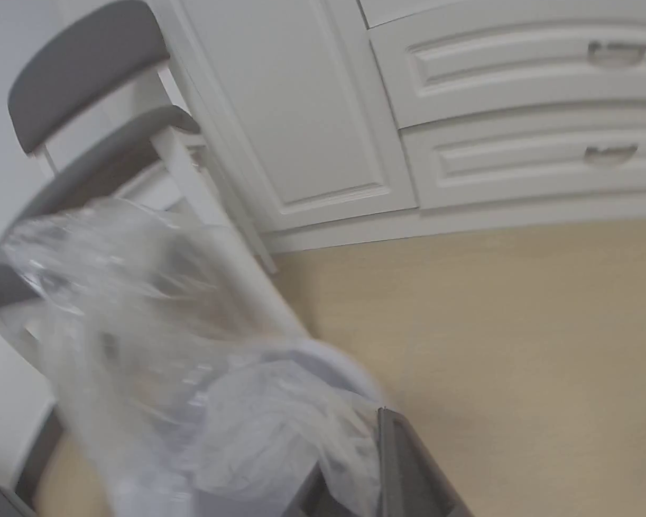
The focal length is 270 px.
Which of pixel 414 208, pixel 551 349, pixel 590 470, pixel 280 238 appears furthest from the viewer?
pixel 280 238

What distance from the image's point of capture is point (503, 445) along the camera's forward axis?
0.792 feet

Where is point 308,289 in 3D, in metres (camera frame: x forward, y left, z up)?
(0.656, 0.034, -0.072)

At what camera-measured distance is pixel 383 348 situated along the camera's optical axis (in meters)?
0.438

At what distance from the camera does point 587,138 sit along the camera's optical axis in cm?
32.5

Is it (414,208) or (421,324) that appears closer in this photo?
(421,324)

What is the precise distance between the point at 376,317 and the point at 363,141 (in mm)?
344

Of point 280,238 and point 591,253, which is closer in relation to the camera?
point 591,253

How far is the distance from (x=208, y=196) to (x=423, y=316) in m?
0.379

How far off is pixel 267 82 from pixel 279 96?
0.039 meters

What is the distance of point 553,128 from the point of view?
0.349 metres

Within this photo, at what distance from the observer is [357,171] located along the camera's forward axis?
56.7 cm

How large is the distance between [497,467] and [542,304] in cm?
26.6

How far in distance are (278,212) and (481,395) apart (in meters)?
0.618

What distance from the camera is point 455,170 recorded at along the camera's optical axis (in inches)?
18.93

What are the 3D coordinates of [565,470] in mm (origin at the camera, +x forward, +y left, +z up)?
(179, -263, -240)

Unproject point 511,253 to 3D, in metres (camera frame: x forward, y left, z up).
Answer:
(0.463, -0.370, 0.014)

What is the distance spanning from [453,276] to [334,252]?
1.102ft

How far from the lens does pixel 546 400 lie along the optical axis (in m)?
0.250

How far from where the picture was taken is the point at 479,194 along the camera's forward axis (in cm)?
48.9

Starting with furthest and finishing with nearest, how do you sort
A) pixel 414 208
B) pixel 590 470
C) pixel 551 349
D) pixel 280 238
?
pixel 280 238 > pixel 414 208 > pixel 551 349 > pixel 590 470

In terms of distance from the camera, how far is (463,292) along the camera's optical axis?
17.61 inches

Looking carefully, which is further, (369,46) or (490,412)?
(369,46)
